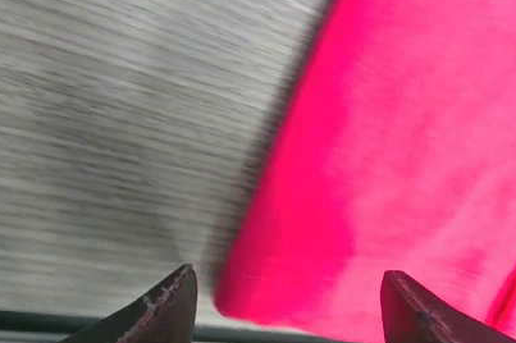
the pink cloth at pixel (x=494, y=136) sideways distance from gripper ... right: 75 millimeters
